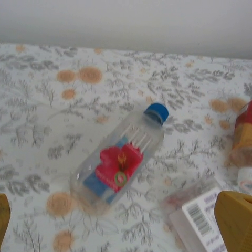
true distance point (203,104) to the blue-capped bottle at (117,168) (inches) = 8.7
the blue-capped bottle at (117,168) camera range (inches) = 8.1
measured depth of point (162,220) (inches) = 9.7
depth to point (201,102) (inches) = 14.3
